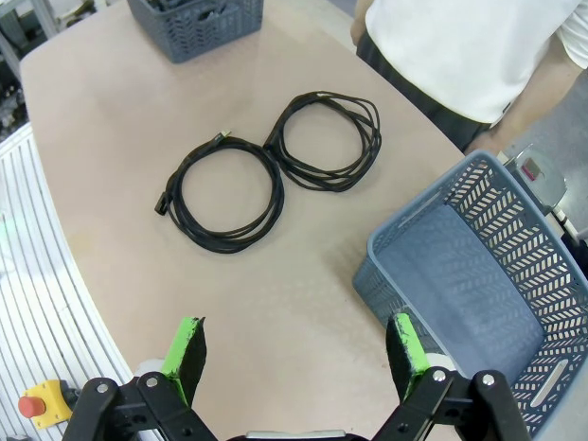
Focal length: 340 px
> The spot at pixel column 242, row 117 — depth (cm)?
52.9
> In this picture, how far from the camera is the spot at pixel column 314, row 126 (cm)?
52.9
> I'd like to know which is nearer the camera: the spot at pixel column 551, row 311 or the spot at pixel column 414, row 11.
spot at pixel column 551, row 311
> Note to self: check how much farther the spot at pixel column 62, row 243 is from the camera than the spot at pixel column 513, row 431. [cm]
49.8
> distance from camera to the spot at pixel column 350, row 45 (cm)?
191.4
